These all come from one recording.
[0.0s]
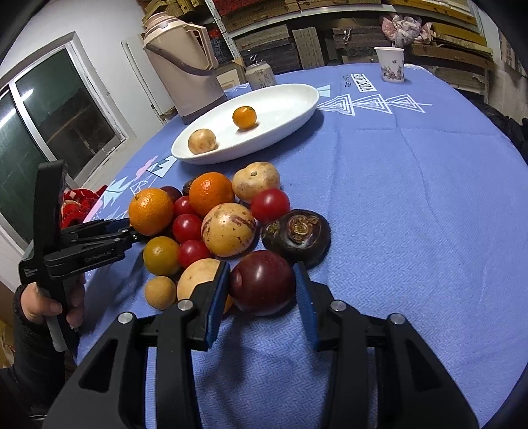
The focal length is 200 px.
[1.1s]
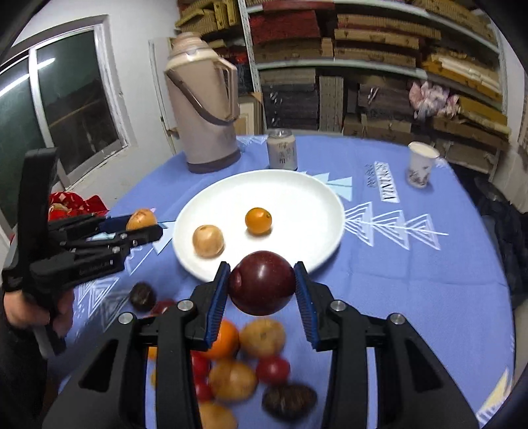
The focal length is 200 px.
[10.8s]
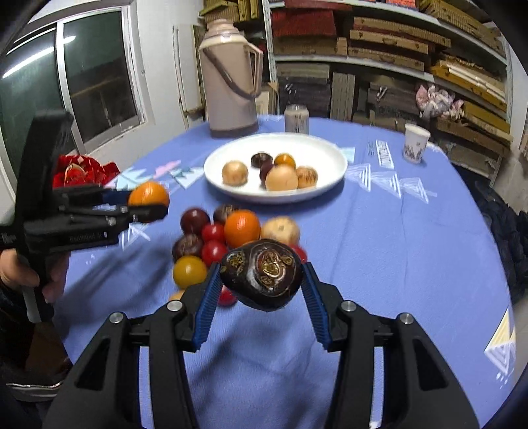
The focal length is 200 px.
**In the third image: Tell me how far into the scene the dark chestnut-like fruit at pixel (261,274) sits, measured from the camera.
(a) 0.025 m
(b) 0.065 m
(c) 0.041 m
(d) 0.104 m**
(d)

